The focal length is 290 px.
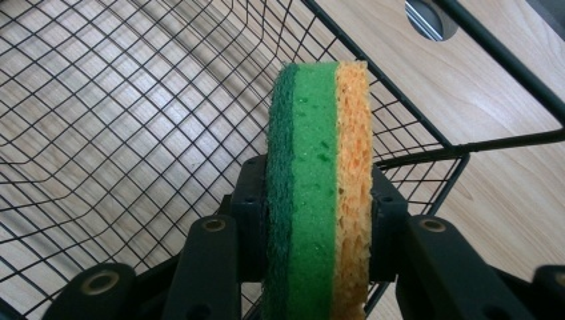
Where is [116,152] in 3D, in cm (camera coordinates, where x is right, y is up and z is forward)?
(-9.3, 0.4, 16.2)

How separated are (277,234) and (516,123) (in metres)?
0.25

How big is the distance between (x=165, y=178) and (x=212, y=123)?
4.2cm

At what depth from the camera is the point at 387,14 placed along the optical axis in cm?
22.0

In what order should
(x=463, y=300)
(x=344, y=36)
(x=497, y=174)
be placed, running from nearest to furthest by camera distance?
(x=463, y=300) → (x=344, y=36) → (x=497, y=174)

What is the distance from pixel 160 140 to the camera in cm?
16.8

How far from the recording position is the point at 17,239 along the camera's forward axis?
0.13 m

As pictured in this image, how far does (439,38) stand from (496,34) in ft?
0.19

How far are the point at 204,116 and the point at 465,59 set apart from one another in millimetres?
210

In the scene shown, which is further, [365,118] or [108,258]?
[108,258]

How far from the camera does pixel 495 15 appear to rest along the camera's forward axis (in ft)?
0.81

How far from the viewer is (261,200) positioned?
7.7cm

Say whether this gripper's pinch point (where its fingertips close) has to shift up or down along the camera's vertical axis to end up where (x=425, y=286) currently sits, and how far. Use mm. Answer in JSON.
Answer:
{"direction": "down", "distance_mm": 19}

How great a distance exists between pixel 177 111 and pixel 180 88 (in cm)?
1.4

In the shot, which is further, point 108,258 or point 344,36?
point 108,258

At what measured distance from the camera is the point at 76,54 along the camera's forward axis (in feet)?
0.54

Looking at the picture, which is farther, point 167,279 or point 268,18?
point 268,18

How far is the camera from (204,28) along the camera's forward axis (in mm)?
184

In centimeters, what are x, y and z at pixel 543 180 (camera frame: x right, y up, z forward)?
(20.9, -1.7, 23.1)

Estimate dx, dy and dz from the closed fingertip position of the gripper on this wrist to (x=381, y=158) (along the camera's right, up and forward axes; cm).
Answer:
(6.0, 0.8, 8.7)

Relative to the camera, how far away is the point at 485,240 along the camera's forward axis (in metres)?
0.21

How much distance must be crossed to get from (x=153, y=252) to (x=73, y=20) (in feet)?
0.47

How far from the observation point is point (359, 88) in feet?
0.25

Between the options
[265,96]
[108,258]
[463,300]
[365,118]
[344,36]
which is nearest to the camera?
[463,300]

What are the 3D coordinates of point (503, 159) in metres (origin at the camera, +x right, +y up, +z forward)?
(0.172, 0.000, 0.224)

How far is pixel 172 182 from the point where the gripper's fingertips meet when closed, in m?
0.09

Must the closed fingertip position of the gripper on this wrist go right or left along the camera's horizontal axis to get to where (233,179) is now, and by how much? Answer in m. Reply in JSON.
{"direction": "left", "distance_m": 0.038}
